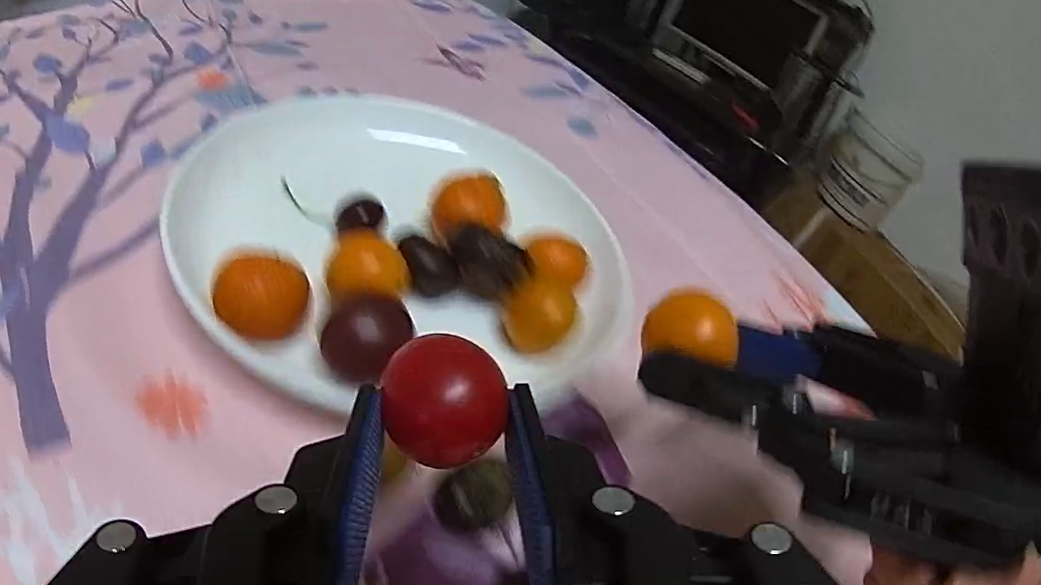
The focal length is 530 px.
The estimated distance from the white plate at (389, 149) to the red cherry tomato at (442, 390) is 0.27m.
Measured from the camera, the closer of the white plate and the red cherry tomato is the red cherry tomato.
A gripper closing on the red cherry tomato needs an opening of about 0.03m.
In camera coordinates, the dark brown fruit at (361, 335) has a depth of 0.20m.
